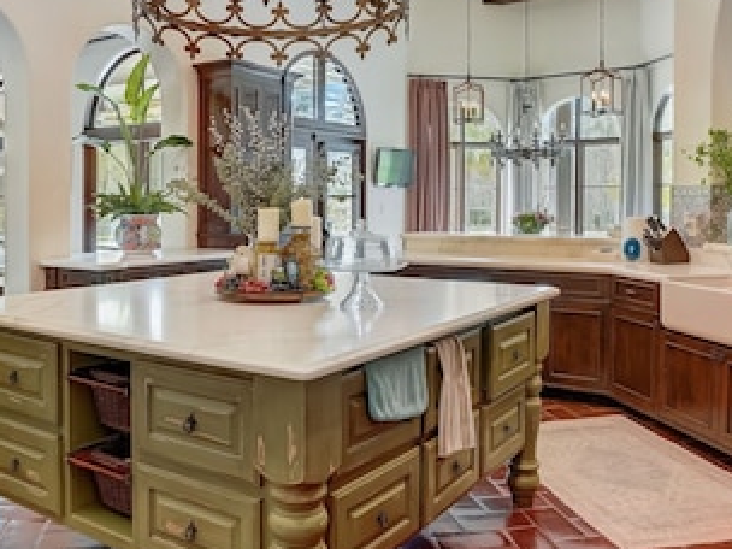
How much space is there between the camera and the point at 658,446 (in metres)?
4.00

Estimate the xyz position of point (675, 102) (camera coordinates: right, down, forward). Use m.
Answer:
(2.06, -1.16, 4.95)

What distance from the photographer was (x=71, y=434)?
92.4 inches

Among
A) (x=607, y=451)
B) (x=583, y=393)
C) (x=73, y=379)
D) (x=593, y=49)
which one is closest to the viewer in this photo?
(x=73, y=379)

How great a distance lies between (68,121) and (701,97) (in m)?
4.21

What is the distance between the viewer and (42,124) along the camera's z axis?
4.85 meters

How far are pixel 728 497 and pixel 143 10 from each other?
10.4 feet

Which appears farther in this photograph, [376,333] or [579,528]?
[579,528]

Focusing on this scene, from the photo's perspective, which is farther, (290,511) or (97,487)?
(97,487)

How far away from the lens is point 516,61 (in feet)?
32.4

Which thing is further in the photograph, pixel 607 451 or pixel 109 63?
pixel 109 63

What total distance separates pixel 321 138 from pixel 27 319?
248 inches

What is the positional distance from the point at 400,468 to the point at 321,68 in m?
6.65

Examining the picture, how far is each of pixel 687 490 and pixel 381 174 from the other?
20.5 feet

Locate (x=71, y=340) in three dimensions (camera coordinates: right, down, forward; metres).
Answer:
(-0.89, 0.19, 2.22)

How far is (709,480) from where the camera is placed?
11.6 ft

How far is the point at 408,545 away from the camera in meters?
2.90

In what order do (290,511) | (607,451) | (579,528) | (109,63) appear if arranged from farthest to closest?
(109,63), (607,451), (579,528), (290,511)

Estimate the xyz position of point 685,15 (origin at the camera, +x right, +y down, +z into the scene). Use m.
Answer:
(2.08, -1.70, 4.80)

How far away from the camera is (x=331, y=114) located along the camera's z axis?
8587mm

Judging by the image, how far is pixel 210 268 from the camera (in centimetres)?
540

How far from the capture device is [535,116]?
32.3 ft

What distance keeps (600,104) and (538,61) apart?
3038mm
